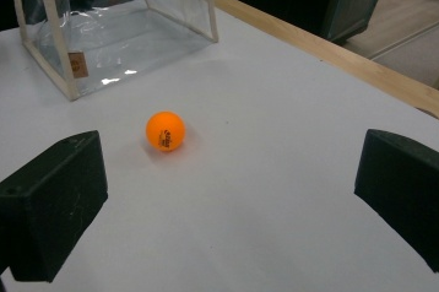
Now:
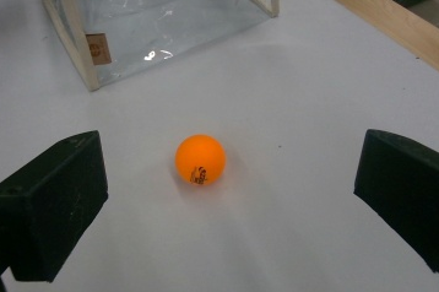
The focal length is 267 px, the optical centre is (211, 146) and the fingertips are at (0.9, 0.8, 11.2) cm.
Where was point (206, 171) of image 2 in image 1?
[170, 133]
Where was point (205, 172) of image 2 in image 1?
[169, 134]
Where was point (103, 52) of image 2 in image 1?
[82, 67]
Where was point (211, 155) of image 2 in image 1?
[173, 122]
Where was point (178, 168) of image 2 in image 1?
[148, 137]
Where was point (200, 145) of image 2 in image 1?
[164, 116]
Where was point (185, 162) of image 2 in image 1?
[154, 129]
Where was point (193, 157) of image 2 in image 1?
[159, 124]
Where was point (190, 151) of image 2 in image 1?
[157, 121]
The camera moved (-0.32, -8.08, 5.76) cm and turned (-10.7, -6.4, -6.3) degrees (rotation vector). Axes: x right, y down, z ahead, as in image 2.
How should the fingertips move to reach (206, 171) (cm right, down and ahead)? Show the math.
Match in image 1: (170, 133)
Lens distortion: small
Corrected for the turn = (170, 133) rotated by (10.7, 6.4, 6.3) degrees = (204, 80)
Disparity in y = 80 - 171 = -91 px
Pixels from centre = 80 - 146 = -66 px
Depth = (focal length * move down - pixels from centre * move ahead) / disparity = (267 * (-8.08) - (-66) * 5.76) / (-91) = (-2157.36 - (-380.16)) / (-91) = -1777.2 / (-91) = 19.5 cm
Right of the camera = (x - centre x) * depth / focal length = (206 - 211) * 19.5 / 267 = -0.4 cm
Down from the camera = (y - centre y) * depth / focal length = (171 - 146) * 19.5 / 267 = 1.8 cm
Offset = (right, down, depth) - fingertips = (-0.4, 1.8, 19.5) - (0.9, 0.8, 11.2) = (-1.3, 1.0, 8.3) cm
Between the fingers? no
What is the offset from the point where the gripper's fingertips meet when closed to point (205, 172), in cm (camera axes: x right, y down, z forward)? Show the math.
Match in image 1: (169, 134)
Lens distortion: small
Corrected for the turn = (169, 134) rotated by (10.7, 6.4, 6.3) degrees = (203, 80)
Disparity in y = 80 - 172 = -92 px
Pixels from centre = 80 - 146 = -66 px
Depth = (focal length * move down - pixels from centre * move ahead) / disparity = (267 * (-8.08) - (-66) * 5.76) / (-92) = (-2157.36 - (-380.16)) / (-92) = -1777.2 / (-92) = 19.3 cm
Right of the camera = (x - centre x) * depth / focal length = (205 - 211) * 19.3 / 267 = -0.4 cm
Down from the camera = (y - centre y) * depth / focal length = (172 - 146) * 19.3 / 267 = 1.9 cm
Offset = (right, down, depth) - fingertips = (-0.4, 1.9, 19.3) - (0.9, 0.8, 11.2) = (-1.3, 1.1, 8.1) cm
Between the fingers? no
